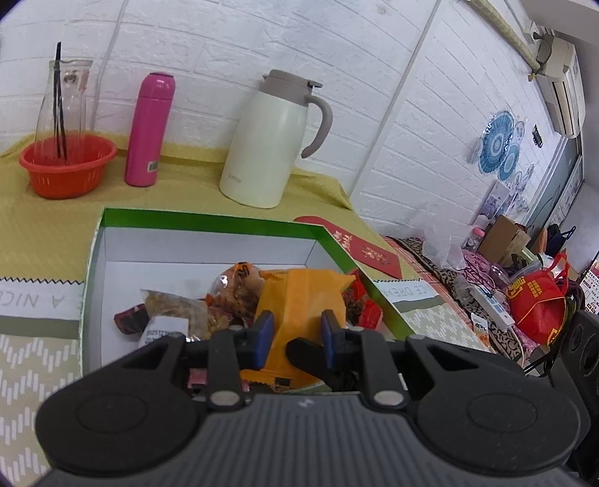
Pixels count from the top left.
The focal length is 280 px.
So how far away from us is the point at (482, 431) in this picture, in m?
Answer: 0.041 m.
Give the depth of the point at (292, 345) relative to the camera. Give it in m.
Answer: 0.146 m.
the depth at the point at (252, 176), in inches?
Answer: 19.8 in.
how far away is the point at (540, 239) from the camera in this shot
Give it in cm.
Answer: 205.5 cm.
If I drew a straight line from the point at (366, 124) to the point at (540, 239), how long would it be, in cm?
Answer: 256.3 cm.
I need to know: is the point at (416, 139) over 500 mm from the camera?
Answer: Yes.
